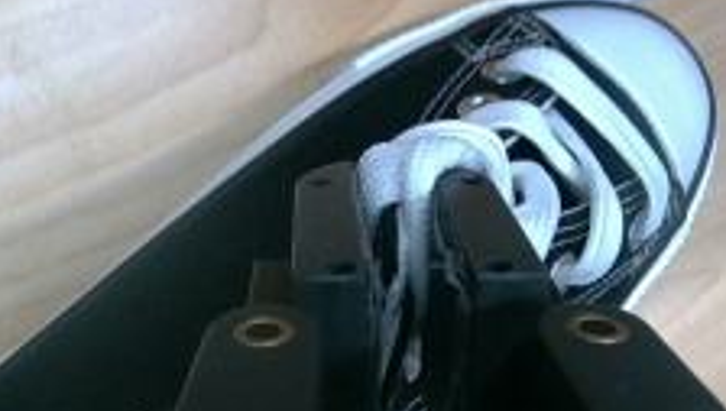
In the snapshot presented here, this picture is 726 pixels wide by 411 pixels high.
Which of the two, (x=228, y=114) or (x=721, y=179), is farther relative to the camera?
(x=721, y=179)

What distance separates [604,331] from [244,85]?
0.133 m

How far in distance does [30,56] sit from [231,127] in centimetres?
5.2

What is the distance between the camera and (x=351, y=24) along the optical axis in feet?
0.663

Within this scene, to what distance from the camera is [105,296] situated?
0.154m

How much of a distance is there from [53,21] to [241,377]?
0.462 feet

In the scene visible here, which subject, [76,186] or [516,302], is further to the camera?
[76,186]

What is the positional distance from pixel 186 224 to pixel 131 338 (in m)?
0.028

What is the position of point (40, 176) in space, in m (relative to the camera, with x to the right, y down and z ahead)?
(-0.079, -0.007, 0.169)

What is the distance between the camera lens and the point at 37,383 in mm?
147

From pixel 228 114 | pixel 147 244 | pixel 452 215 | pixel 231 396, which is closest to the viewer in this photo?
pixel 231 396

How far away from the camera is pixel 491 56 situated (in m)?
0.174

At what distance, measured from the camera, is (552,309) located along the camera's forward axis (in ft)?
0.274

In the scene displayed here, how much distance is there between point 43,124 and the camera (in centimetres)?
17.1

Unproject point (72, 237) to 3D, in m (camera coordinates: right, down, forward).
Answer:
(-0.071, 0.008, 0.168)

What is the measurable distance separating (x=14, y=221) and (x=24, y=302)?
2.0 centimetres

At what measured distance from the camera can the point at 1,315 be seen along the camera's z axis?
0.525 feet

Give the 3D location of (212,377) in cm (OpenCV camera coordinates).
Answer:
(-1.5, 1.7, 7.0)

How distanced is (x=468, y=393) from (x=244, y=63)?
12.8 cm

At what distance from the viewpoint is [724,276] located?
22.7 centimetres

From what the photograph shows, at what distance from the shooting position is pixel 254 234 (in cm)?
16.4

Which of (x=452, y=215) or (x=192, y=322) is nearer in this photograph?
(x=452, y=215)

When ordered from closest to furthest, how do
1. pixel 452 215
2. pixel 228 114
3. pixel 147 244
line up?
1. pixel 452 215
2. pixel 147 244
3. pixel 228 114
